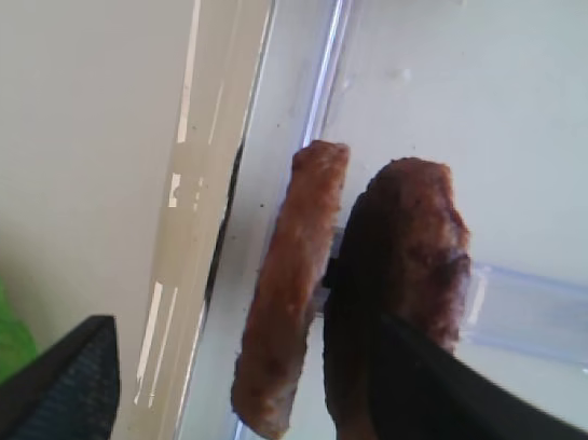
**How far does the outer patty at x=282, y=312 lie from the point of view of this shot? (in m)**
0.120 m

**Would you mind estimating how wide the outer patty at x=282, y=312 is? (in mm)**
13 mm

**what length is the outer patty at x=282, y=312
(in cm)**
7.7 cm

